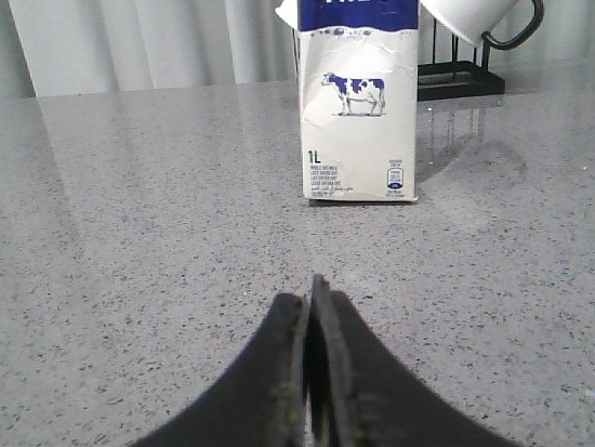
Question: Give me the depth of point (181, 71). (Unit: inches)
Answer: 29.8

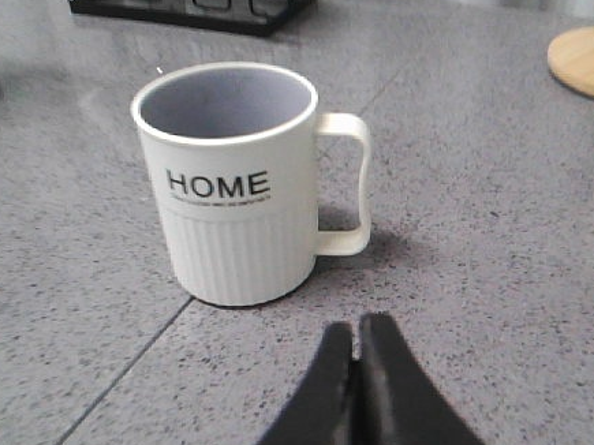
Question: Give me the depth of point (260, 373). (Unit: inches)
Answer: 11.9

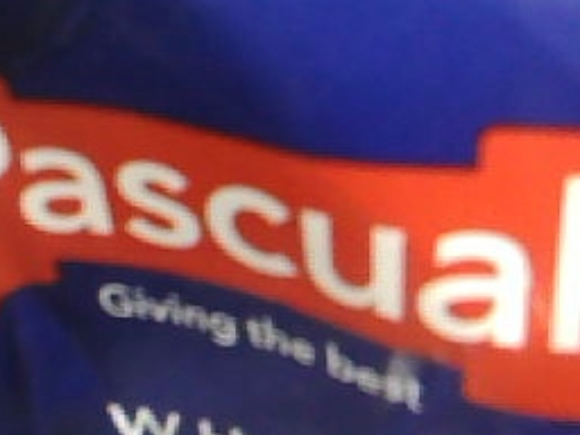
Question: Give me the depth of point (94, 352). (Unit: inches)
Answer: 2.9

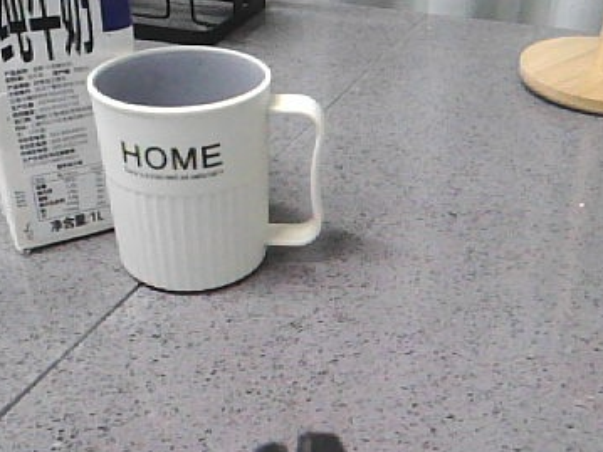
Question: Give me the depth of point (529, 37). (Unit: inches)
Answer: 28.6

